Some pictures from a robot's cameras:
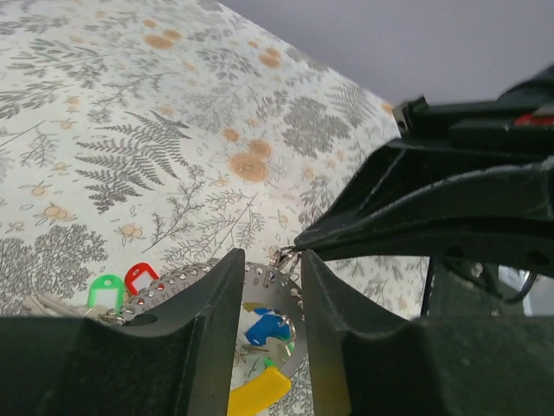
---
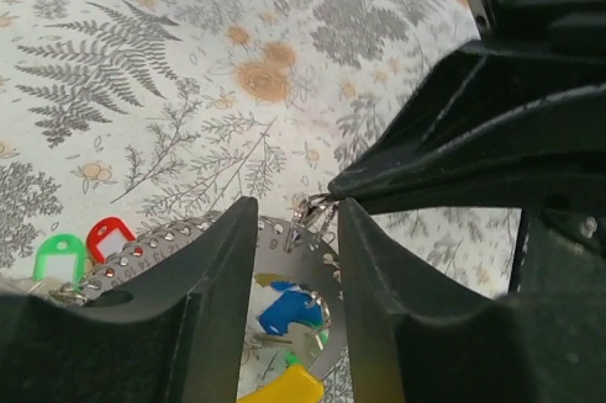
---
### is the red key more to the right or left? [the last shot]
left

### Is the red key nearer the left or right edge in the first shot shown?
left

